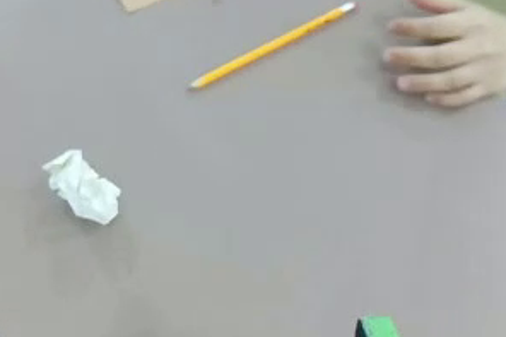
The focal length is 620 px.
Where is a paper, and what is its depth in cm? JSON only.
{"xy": [79, 187], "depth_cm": 46.3}
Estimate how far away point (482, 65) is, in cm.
48.7
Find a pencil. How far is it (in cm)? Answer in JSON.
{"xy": [339, 12], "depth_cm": 54.3}
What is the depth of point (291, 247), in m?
0.466
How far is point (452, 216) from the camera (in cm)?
47.9
